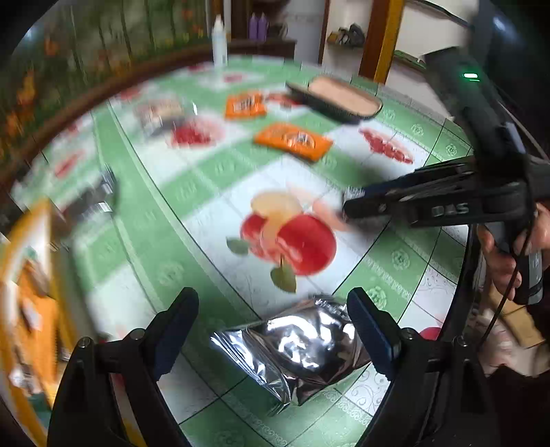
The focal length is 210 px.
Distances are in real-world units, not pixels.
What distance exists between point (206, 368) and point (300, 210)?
0.153m

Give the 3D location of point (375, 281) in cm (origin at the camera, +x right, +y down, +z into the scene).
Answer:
(8.4, 4.1, 15.6)

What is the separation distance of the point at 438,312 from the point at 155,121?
397 mm

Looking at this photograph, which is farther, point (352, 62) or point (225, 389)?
point (352, 62)

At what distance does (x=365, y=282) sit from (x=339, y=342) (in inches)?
2.46

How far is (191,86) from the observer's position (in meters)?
0.385

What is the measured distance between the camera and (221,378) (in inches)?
4.49

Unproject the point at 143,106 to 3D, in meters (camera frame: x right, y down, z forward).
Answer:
(-0.287, -0.275, 0.340)

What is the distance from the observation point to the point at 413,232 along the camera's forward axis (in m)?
0.184

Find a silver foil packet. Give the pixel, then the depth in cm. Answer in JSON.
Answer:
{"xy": [302, 344], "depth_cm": 11.1}

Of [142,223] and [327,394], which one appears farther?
[142,223]

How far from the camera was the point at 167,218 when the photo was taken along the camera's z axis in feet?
0.598

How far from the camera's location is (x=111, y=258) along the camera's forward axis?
156 mm

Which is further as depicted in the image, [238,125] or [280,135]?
[238,125]

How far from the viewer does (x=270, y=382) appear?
0.330 feet

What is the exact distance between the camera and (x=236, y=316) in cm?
13.9

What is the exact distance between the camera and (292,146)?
0.228 m

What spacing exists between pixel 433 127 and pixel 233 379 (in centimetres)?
42.7
